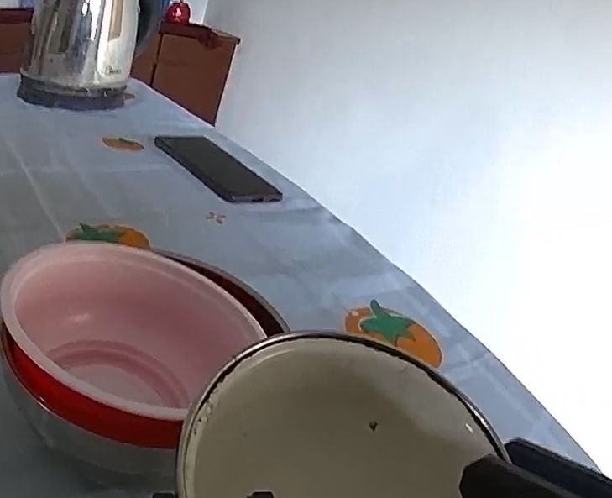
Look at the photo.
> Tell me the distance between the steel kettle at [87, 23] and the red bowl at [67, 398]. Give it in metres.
Approximately 0.618m
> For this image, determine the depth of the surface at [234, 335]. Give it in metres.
Approximately 0.235m
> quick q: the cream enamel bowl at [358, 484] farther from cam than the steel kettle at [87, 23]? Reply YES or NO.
NO
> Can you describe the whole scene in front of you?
I see a table covered with a light blue cloth printed with orange fruit shapes. A pink bowl is nested in a red and silver one beside a cream-coloured container with a dark rim, and a dark phone and a metal kettle are farther back. Behind the table are a pale wall and some reddish-brown furniture.
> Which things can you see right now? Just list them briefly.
Kettle, phone, pink bowl, red and silver bowl, cream container, tablecloth, brown furniture.
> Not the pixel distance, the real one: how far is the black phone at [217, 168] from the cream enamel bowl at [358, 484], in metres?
Approximately 0.447m
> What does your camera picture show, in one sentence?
It shows bowls, a phone and a metal kettle on a table with a patterned light blue cloth, next to a pale wall.
